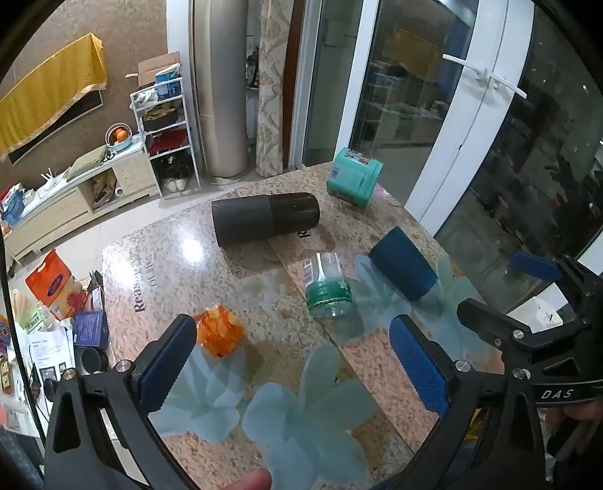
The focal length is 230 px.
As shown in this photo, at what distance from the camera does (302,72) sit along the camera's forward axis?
1134 mm

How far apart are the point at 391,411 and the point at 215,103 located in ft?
5.177

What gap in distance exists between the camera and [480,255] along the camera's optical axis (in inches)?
54.91

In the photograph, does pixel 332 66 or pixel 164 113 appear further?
pixel 332 66

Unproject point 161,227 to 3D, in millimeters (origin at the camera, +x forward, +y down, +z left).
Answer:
(401, -50, 266)

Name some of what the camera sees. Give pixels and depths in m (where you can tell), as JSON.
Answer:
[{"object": "long black flask", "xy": [266, 218], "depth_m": 0.351}, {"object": "dark blue cup", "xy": [402, 264], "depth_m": 0.338}, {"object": "teal cup", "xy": [353, 177], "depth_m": 0.416}, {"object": "orange glass", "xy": [219, 331]}, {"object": "speckled stone table", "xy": [241, 264], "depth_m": 0.374}, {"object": "green band", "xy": [329, 289]}]

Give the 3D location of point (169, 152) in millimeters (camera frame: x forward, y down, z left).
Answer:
(1210, -629, 807)

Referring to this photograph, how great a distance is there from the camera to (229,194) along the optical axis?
1.536 feet

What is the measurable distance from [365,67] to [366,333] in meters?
1.020

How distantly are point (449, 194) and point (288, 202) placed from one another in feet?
2.040

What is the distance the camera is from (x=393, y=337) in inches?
4.15

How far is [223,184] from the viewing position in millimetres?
1567

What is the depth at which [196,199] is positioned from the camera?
4.792 feet

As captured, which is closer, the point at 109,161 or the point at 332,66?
the point at 109,161

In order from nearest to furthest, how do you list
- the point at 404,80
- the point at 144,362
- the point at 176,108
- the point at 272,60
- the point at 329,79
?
the point at 144,362 → the point at 272,60 → the point at 176,108 → the point at 329,79 → the point at 404,80

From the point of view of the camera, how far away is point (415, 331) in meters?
0.089

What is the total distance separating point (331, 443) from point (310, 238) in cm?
33.8

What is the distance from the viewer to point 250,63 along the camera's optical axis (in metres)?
1.186
